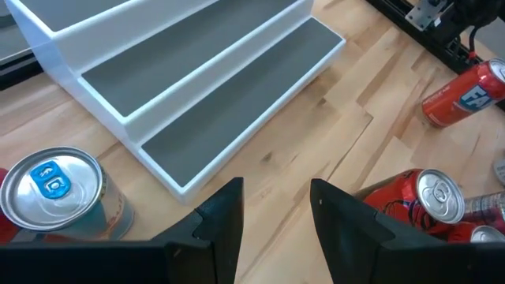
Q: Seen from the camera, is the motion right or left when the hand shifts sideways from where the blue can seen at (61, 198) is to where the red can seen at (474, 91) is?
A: right
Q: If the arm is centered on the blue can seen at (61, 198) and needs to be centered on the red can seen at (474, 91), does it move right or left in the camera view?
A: right
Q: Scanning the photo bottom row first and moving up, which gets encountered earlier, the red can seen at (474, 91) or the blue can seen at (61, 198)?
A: the blue can
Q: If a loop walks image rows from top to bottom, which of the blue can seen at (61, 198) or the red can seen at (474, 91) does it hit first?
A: the red can
